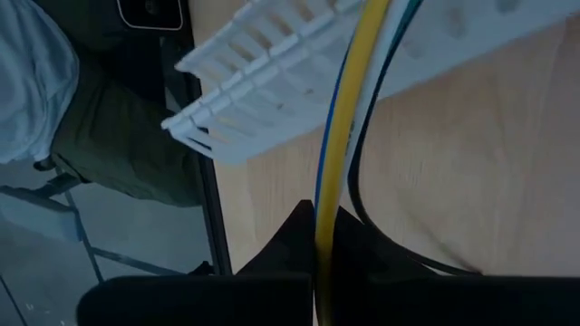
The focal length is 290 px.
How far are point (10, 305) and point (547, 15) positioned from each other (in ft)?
10.008

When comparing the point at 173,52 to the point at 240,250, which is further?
the point at 240,250

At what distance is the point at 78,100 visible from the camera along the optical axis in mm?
560

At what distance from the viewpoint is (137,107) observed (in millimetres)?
586

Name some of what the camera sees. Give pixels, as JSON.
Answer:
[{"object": "yellow wire", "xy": [328, 196]}]

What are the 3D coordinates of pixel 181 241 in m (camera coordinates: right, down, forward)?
(-0.449, 0.305, 1.179)

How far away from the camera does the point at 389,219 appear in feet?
0.627

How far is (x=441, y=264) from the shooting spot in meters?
0.186

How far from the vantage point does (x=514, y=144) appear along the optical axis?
5.86 inches

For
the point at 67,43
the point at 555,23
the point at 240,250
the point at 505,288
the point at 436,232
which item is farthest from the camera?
the point at 67,43

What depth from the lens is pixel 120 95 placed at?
1.920 feet

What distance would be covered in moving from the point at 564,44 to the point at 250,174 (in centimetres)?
19.0

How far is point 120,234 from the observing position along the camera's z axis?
4.422 feet

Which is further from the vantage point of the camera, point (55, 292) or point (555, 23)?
point (55, 292)

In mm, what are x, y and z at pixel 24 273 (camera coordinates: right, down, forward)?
(-1737, 699, 1878)

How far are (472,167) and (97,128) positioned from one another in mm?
624

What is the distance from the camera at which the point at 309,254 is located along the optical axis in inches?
2.67

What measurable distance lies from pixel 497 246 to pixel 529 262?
17 millimetres
